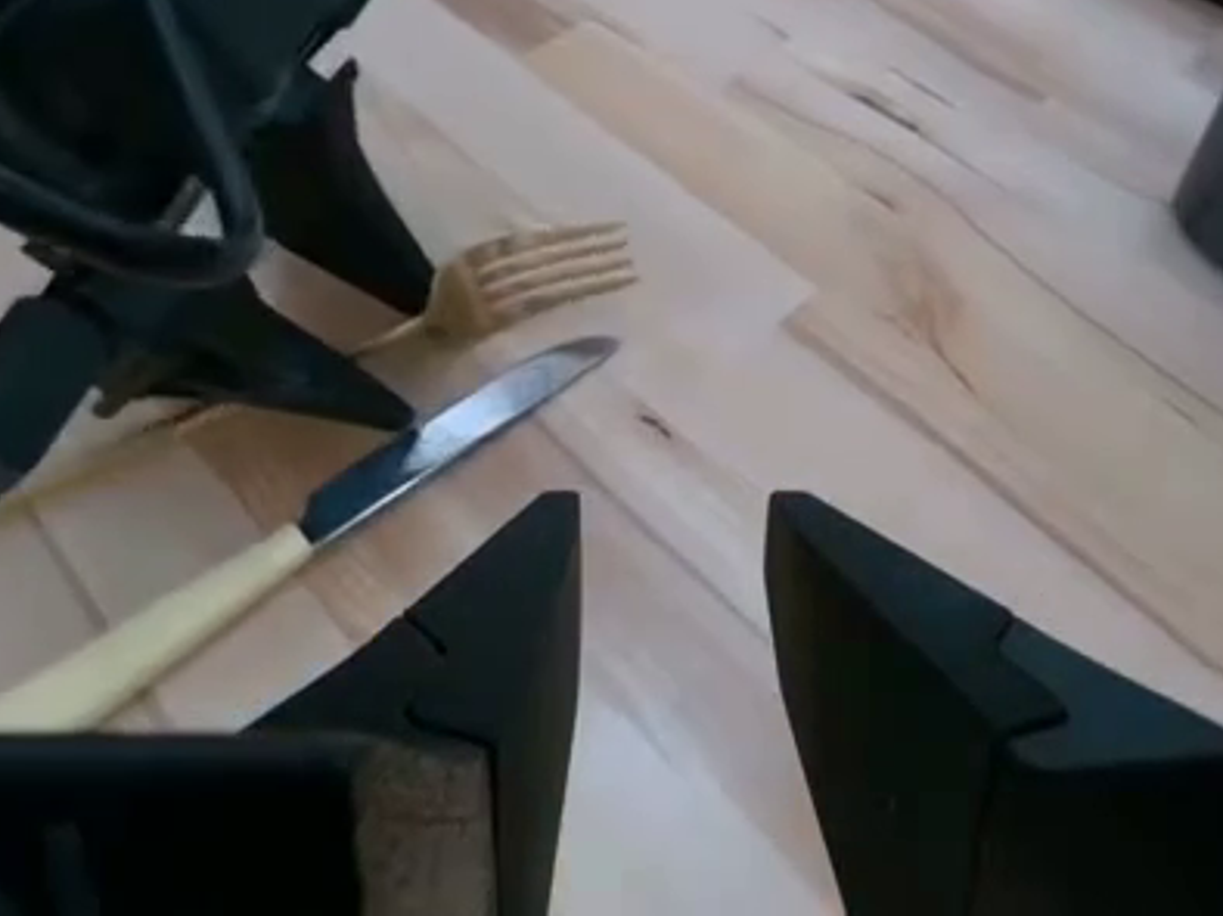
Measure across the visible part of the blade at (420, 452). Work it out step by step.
Physical size ~ 10.1 cm
Endpoints: (302, 530), (596, 338)
Size in pixels = sqrt((596 - 302)**2 + (530 - 338)**2) = 351 px
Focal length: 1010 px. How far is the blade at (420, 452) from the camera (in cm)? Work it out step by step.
Distance = focal length * physical size / size in pixels = 1010 * 10.1 / 351 = 29.1 cm
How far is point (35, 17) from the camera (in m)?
0.208
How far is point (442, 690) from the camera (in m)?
0.064
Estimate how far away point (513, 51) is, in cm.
38.4
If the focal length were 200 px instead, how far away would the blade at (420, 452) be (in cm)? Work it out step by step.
Distance = focal length * physical size / size in pixels = 200 * 10.1 / 351 = 5.8 cm
